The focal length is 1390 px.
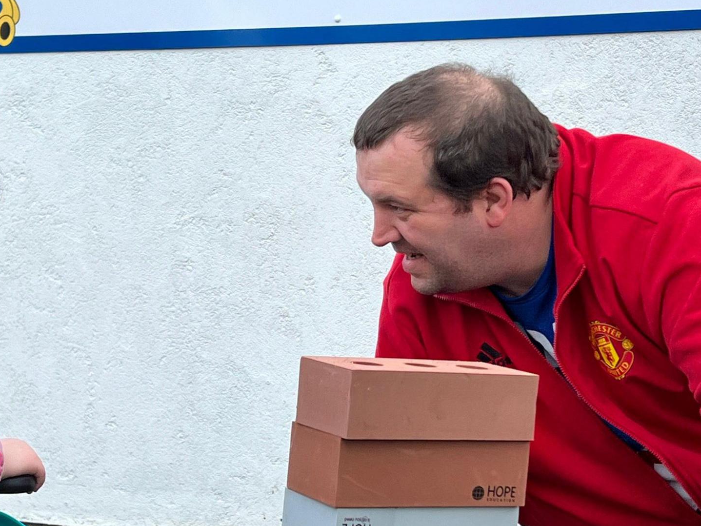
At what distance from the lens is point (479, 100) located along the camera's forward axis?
76.6 inches

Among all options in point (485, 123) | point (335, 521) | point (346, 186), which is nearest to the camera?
point (335, 521)

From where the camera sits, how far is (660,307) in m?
1.85

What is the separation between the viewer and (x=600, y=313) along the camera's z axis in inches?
77.1

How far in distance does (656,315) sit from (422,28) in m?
2.26

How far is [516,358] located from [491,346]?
50 mm

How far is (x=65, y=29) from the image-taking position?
14.3 ft

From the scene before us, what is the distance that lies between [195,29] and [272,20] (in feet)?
0.82

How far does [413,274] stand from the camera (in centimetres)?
205

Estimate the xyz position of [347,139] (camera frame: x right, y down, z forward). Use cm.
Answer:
(-1, -36, 406)

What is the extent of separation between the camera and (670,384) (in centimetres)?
196

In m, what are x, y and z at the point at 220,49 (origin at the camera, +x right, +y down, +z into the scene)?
(-0.39, -0.64, 4.20)

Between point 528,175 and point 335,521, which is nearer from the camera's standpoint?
point 335,521

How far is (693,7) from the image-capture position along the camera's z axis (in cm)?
374

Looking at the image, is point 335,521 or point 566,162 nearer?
point 335,521

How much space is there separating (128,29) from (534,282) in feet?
8.32

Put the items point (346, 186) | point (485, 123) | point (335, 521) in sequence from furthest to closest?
point (346, 186)
point (485, 123)
point (335, 521)

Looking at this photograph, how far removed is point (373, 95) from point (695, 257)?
2289 millimetres

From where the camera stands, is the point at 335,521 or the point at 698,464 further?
the point at 698,464

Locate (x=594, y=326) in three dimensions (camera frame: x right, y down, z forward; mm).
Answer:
(344, 90, 1973)

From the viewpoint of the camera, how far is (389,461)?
55.8 inches

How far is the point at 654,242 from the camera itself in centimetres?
184

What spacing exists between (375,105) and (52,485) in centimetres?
274
